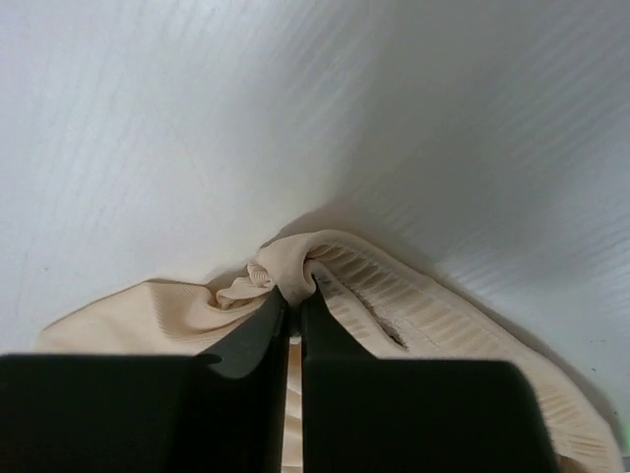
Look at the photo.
Q1. how far the spot at pixel (59, 51) from the spot at pixel (27, 392)
In mm, please.
A1. The spot at pixel (27, 392) lies at a distance from the spot at pixel (59, 51) of about 97mm.

Q2. The spot at pixel (436, 393) — depth, in mm?
A2. The spot at pixel (436, 393) sits 32mm from the camera.

Q3. how about the spot at pixel (27, 392), is it farther than 60mm from the camera
A3. no

Q4. Could you check if the spot at pixel (418, 115) is closer to the camera than 200mm?
A4. yes

